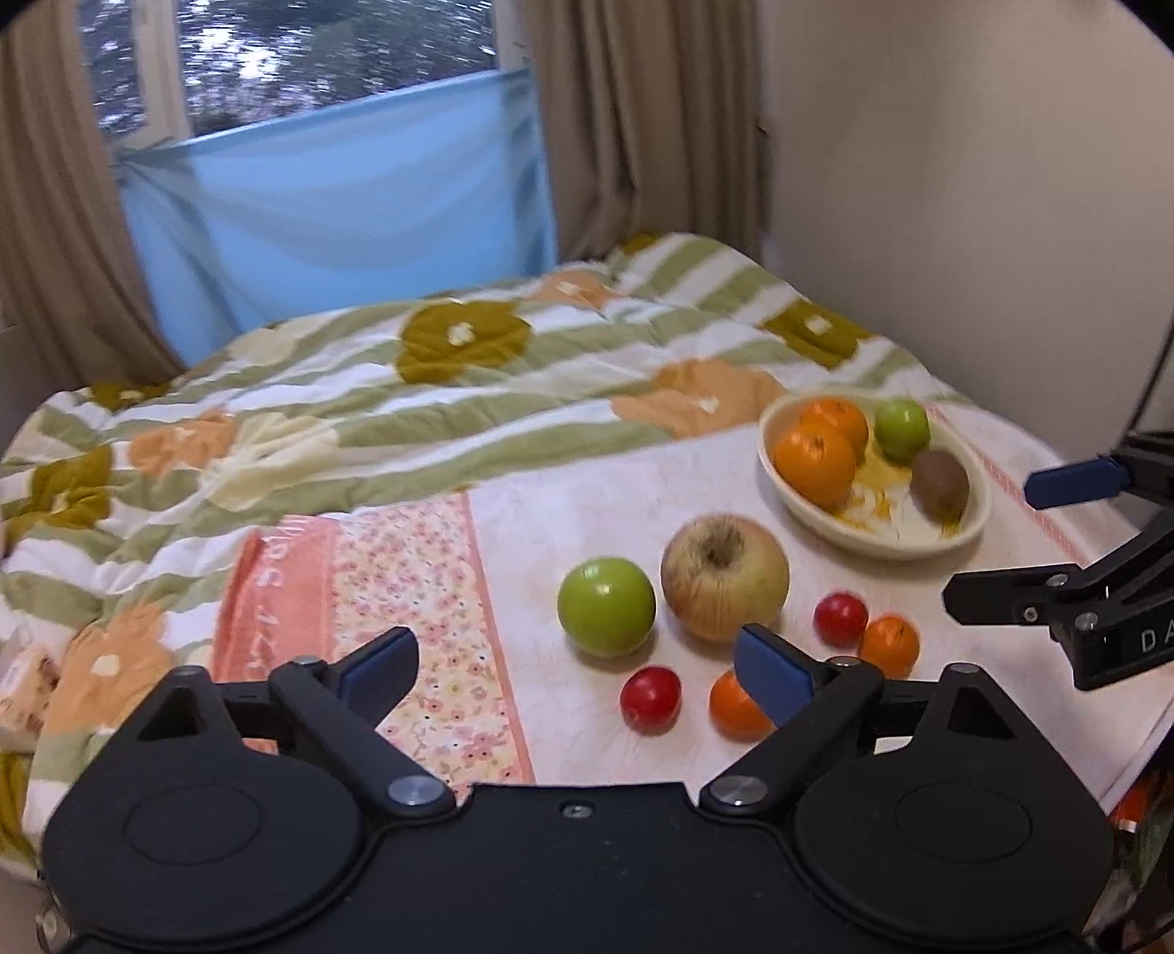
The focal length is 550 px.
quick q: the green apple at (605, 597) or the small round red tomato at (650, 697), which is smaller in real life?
the small round red tomato
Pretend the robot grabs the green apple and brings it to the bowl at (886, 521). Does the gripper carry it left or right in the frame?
right
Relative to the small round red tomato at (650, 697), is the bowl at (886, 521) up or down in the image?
up
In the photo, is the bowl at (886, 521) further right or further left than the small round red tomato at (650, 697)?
right
